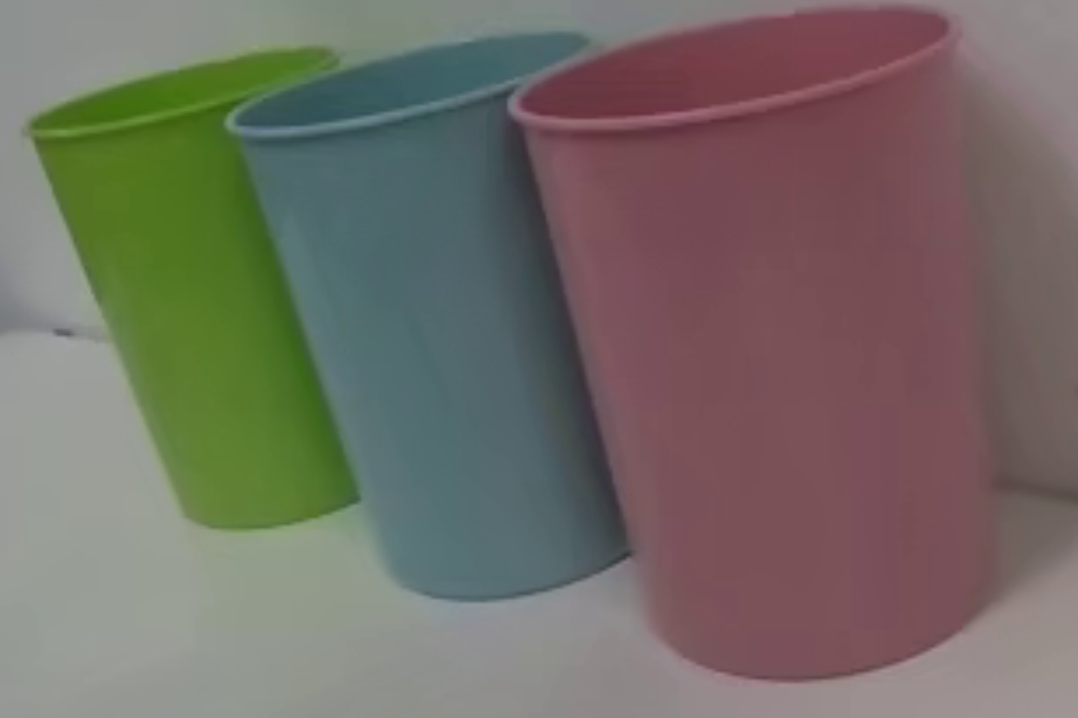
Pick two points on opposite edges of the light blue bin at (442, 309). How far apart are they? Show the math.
Physical size ≈ 26.4 cm
Edges: (408, 53), (450, 601)
Size in the image = sqrt((450 - 408)^2 + (601 - 53)^2) = 550 px
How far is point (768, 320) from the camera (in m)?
0.457
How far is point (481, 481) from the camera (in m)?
0.594
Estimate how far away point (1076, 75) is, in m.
0.524
